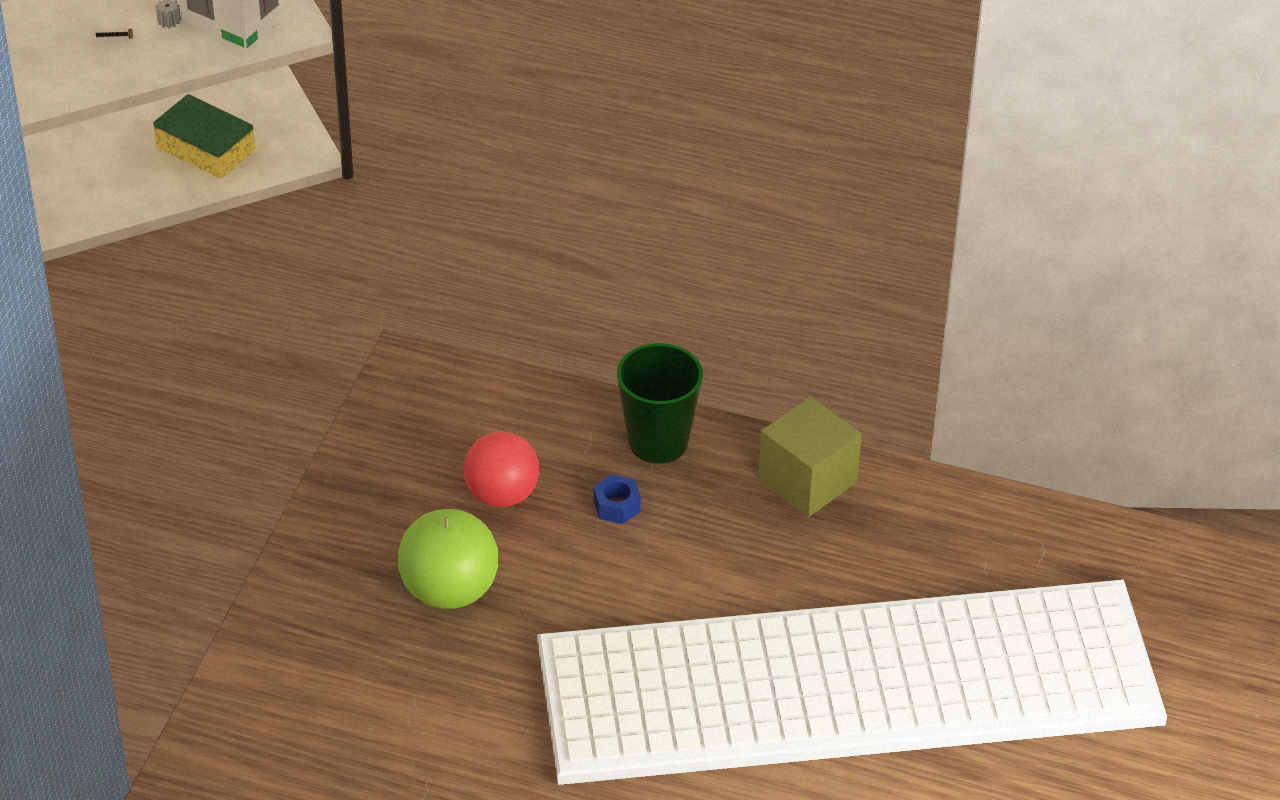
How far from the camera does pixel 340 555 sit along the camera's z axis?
7.830 feet

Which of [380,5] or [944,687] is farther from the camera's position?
[380,5]

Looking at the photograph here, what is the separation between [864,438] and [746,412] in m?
0.134

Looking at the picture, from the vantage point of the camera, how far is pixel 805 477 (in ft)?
7.855

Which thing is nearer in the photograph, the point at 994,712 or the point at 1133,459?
the point at 994,712

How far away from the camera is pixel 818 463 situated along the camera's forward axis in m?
2.385

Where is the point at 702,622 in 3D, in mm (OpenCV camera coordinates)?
(45, 161, 2326)

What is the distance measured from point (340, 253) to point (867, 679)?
5.112 feet

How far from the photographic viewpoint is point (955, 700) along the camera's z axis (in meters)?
2.274

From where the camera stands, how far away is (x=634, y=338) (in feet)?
11.873

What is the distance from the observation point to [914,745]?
2.258 metres

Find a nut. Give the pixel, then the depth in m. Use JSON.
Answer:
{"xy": [617, 490], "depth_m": 2.426}

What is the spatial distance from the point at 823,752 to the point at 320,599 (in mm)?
392

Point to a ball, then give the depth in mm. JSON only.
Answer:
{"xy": [501, 469], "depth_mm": 2383}

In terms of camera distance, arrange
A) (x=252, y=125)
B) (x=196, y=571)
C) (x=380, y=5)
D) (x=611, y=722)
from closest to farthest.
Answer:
(x=611, y=722) < (x=196, y=571) < (x=252, y=125) < (x=380, y=5)

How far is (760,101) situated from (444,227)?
44.2 centimetres

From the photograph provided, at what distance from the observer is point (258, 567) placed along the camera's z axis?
2.377 meters

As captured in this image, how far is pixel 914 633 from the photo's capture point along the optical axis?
91.23 inches

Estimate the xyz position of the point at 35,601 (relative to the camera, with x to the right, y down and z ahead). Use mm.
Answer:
(-528, 176, 2804)
